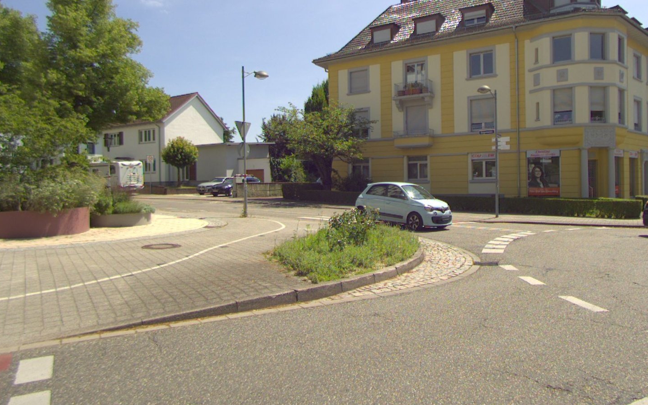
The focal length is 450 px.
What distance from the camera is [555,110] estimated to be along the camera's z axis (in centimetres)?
3163

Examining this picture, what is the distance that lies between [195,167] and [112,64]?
19.8 meters

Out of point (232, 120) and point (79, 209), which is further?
point (232, 120)

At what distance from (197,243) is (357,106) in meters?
25.7

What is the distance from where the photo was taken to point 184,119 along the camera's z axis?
47.7m

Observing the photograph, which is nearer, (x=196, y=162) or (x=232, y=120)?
(x=232, y=120)

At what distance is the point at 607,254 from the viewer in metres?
8.98

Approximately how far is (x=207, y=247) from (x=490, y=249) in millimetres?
6311

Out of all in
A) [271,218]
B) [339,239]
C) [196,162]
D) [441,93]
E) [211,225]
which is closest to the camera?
[339,239]

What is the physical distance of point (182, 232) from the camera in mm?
11304

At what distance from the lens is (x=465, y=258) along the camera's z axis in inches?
356

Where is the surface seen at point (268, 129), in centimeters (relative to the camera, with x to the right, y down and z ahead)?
(-387, -495, 3139)

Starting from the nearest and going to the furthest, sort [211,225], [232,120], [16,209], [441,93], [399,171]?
1. [16,209]
2. [211,225]
3. [232,120]
4. [441,93]
5. [399,171]

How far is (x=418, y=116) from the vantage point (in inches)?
1221

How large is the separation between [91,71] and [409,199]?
722 inches

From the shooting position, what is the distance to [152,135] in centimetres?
4614

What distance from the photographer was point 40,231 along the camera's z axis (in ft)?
35.1

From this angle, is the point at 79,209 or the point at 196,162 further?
the point at 196,162

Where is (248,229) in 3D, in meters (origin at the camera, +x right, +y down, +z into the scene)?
(-1.99, 0.69, 12.01)

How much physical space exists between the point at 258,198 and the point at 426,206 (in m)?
16.9

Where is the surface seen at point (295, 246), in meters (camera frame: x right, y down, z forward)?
(-0.50, 0.72, 7.78)

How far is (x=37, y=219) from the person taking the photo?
10632 mm

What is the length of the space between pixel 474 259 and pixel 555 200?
14477mm
